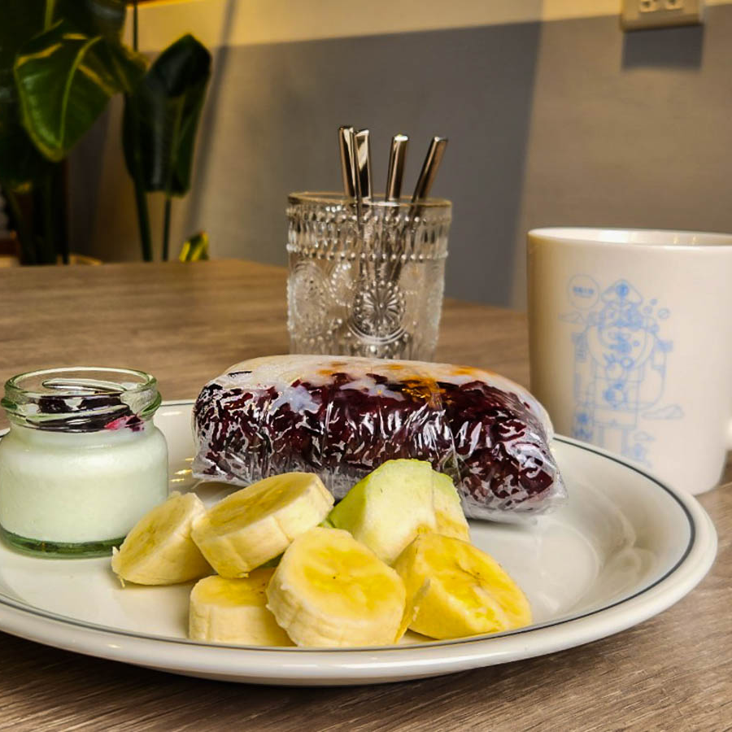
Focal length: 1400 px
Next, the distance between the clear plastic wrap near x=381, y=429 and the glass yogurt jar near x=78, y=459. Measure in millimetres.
~109 millimetres
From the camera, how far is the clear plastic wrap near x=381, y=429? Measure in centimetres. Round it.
I'd say 49 centimetres.
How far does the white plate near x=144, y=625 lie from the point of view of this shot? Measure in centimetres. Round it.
40 centimetres.
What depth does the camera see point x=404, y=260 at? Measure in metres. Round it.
Maybe 0.64 metres.
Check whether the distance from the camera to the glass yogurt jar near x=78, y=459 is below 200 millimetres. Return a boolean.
false
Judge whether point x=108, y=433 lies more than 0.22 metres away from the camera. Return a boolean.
true
